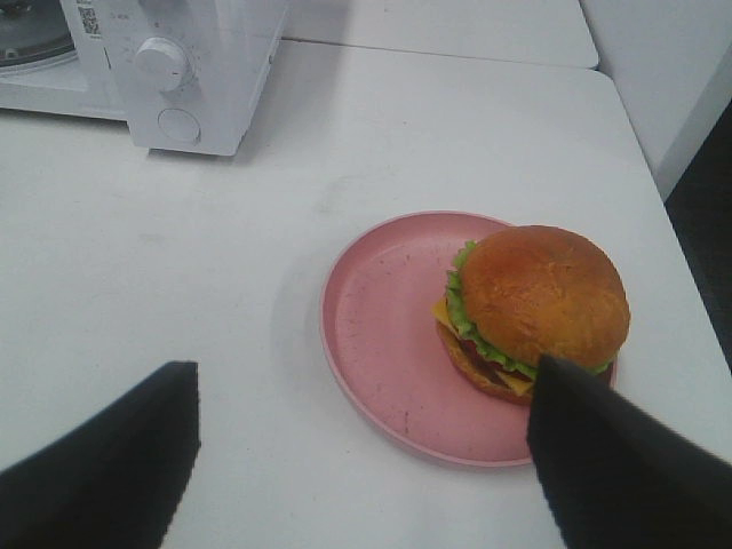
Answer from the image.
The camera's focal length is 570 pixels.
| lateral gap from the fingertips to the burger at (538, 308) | 10 centimetres to the right |
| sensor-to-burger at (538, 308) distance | 33 centimetres |
